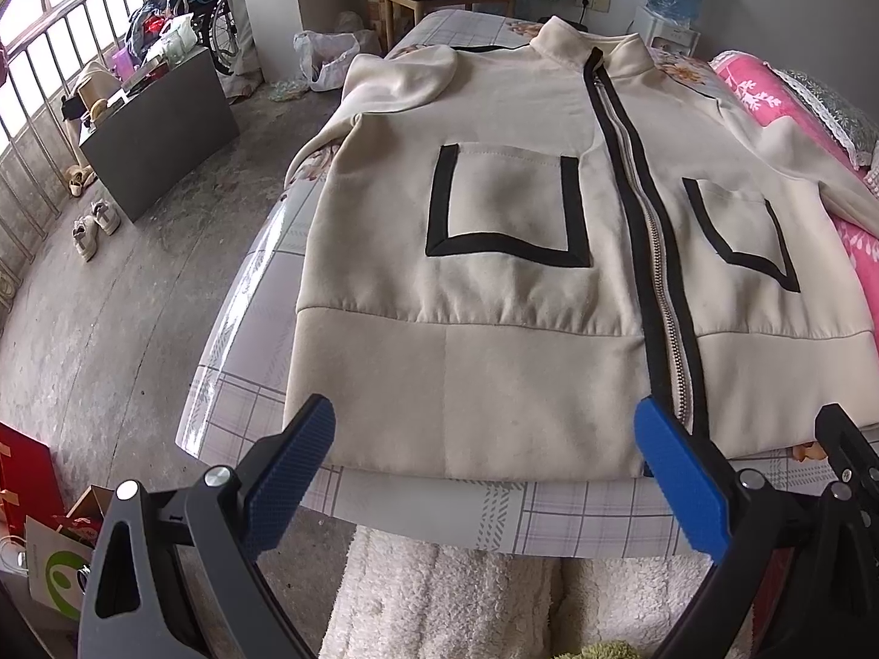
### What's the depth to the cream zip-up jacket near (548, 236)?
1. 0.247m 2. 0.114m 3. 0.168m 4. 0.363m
1

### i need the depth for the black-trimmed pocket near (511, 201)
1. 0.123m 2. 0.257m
2

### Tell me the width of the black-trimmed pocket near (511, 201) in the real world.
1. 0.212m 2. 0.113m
2

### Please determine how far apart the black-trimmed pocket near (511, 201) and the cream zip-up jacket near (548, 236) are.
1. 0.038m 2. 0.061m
1

